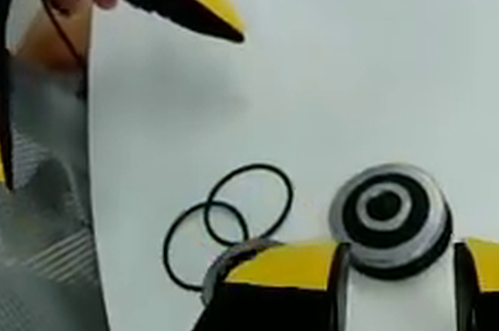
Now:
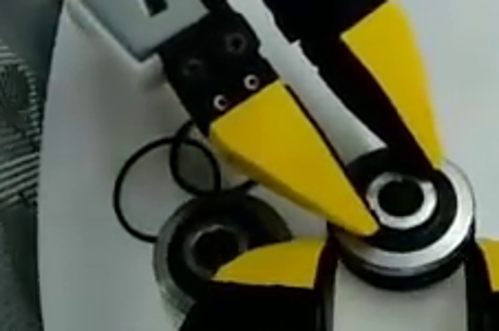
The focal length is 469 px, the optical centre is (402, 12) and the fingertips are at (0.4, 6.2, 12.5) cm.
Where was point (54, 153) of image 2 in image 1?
[105, 225]
